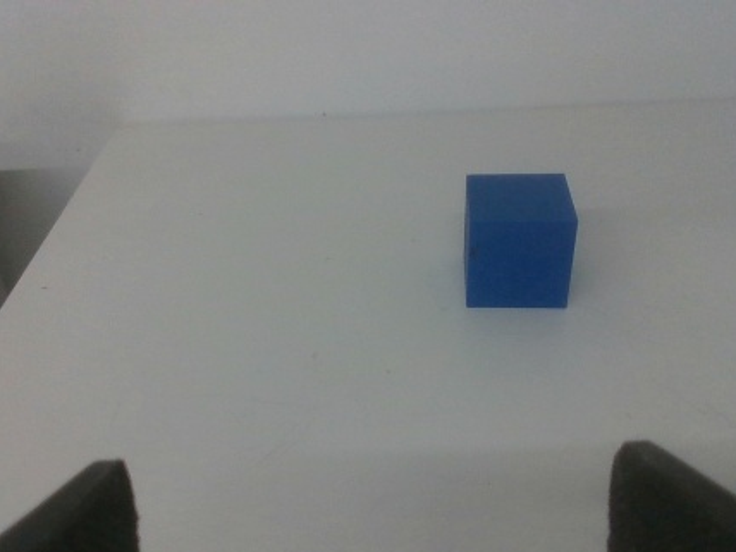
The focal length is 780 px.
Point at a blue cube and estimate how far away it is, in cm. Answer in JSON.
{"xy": [520, 212], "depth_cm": 35.5}
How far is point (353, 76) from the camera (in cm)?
58.3
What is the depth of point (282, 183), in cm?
51.0
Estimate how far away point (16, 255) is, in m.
0.670
